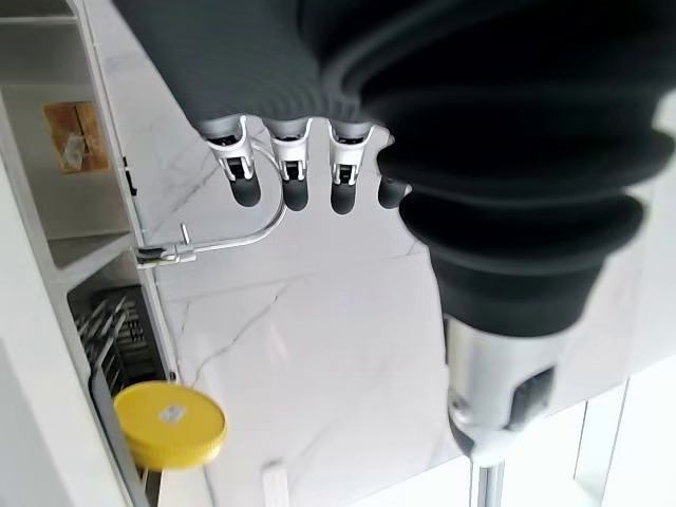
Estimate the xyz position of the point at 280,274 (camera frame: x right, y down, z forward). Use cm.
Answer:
(-17.7, 0.7, 90.8)

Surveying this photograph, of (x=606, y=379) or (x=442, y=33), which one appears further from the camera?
(x=606, y=379)

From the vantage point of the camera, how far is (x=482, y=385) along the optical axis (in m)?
0.09

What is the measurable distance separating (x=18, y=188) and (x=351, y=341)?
0.87 metres

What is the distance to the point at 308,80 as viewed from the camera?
2.86 inches

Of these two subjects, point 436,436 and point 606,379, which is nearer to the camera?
point 436,436

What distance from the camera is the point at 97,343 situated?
438mm

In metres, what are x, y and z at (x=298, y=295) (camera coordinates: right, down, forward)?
(-0.132, 0.068, 0.941)

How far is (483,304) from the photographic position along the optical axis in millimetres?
75

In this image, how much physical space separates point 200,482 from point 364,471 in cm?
58.0

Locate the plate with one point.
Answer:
[169, 427]

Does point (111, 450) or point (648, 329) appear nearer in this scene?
point (111, 450)

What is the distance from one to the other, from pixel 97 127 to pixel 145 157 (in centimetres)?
12.9

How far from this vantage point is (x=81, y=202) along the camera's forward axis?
0.62m

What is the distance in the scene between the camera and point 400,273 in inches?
40.83

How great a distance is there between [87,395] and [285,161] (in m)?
0.33

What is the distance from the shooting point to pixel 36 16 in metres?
0.52

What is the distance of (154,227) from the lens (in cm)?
76.9
